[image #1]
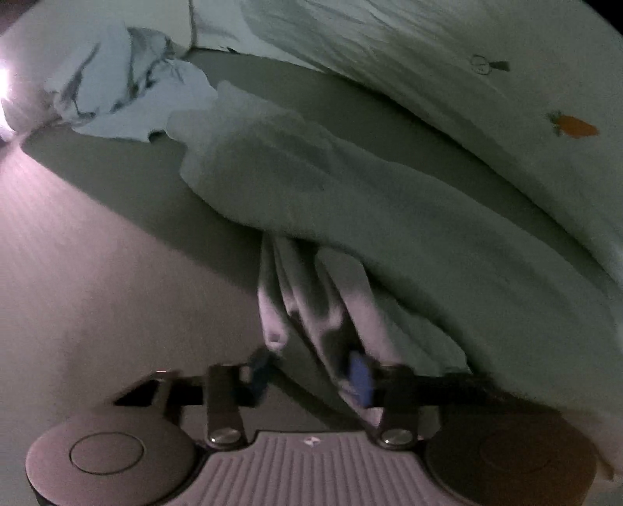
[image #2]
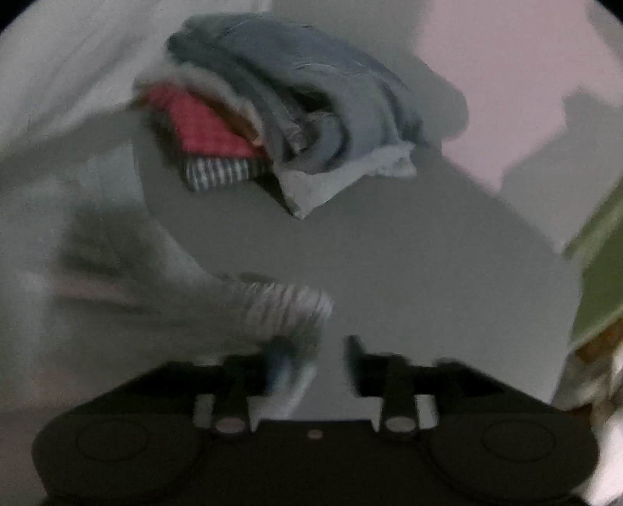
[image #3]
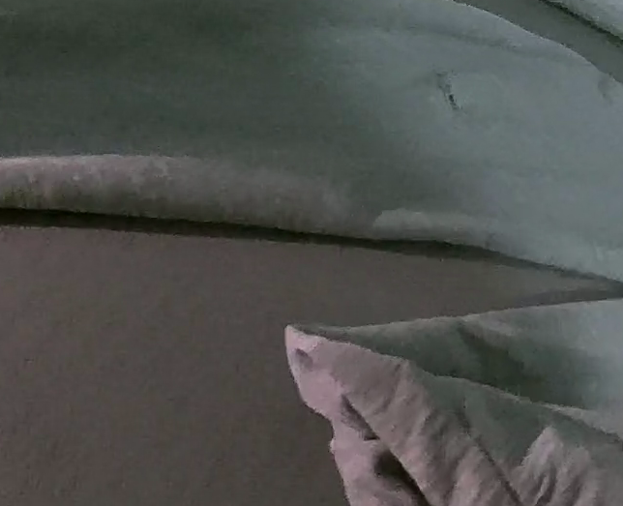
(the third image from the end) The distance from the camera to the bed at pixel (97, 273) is 167 mm.
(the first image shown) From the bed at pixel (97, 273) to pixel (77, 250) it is 35 mm.
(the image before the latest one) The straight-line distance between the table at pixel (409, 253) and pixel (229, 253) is 161 mm.
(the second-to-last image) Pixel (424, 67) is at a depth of 335 mm.
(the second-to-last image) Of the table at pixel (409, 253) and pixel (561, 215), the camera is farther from pixel (561, 215).
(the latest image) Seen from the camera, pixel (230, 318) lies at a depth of 275 mm.
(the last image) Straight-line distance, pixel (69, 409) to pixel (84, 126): 128 mm.
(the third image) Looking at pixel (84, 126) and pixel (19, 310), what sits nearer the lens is pixel (19, 310).
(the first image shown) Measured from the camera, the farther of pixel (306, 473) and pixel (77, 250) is pixel (77, 250).
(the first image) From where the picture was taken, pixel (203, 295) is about 179 mm away.
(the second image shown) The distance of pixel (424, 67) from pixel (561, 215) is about 300 mm.
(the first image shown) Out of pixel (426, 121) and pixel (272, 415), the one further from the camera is pixel (426, 121).
